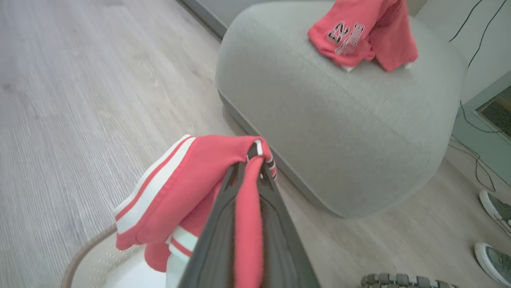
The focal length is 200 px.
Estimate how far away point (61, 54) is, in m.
0.633
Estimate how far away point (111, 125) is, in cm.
53.9
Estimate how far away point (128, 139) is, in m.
0.529
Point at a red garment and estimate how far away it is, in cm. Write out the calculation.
Position in the image: (361, 32)
Endpoints: (308, 35), (411, 35)
Apparent size = 411 - 308 = 103 px
Physical size ≈ 17.9 cm
Distance from the camera = focal length * physical size / apparent size = 200 * 17.9 / 103 = 34.8 cm
